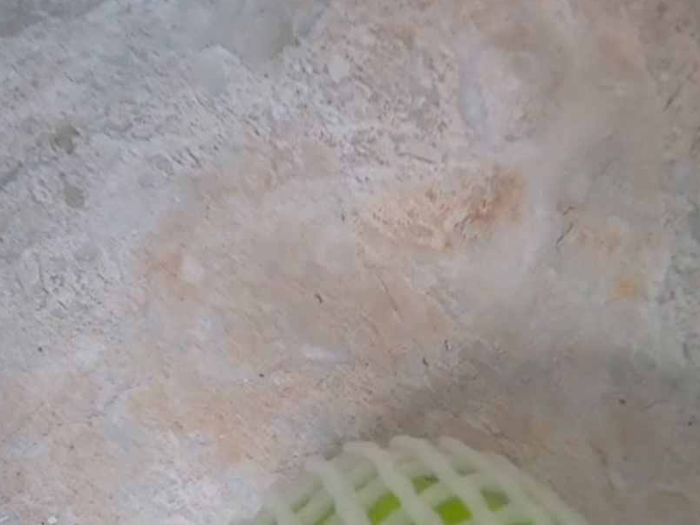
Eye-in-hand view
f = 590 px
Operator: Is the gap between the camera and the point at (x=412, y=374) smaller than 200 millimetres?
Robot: yes
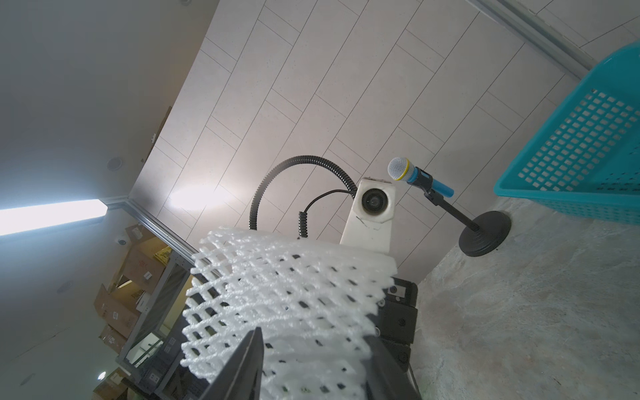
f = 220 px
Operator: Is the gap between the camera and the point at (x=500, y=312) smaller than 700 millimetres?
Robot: yes
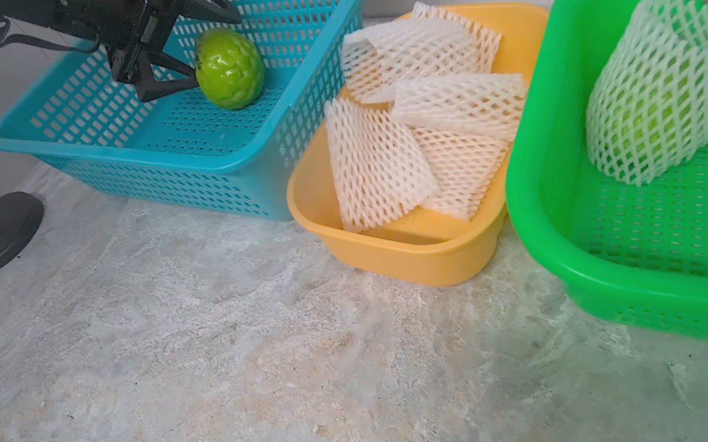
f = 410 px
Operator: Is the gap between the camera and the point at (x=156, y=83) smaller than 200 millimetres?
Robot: no
